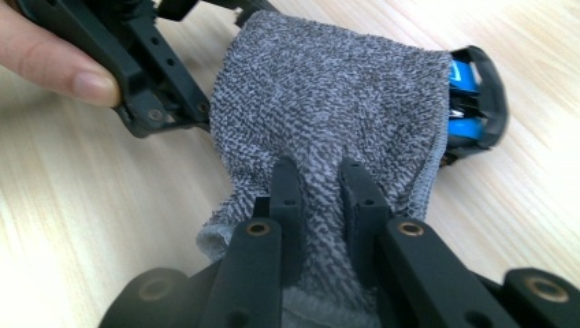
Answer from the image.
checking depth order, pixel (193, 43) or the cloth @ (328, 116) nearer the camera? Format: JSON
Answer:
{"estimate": "cloth @ (328, 116)"}
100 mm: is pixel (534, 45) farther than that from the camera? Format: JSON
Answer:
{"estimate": true}
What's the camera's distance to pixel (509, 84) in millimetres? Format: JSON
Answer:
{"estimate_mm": 202}
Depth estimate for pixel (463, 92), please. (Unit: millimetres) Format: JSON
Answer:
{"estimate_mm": 159}
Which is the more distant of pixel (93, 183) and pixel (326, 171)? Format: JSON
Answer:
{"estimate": "pixel (93, 183)"}
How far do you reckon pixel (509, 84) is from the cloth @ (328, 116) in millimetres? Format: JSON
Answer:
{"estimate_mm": 167}
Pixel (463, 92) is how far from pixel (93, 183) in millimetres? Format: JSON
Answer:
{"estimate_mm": 210}
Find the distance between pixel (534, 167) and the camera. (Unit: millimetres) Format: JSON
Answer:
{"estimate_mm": 177}
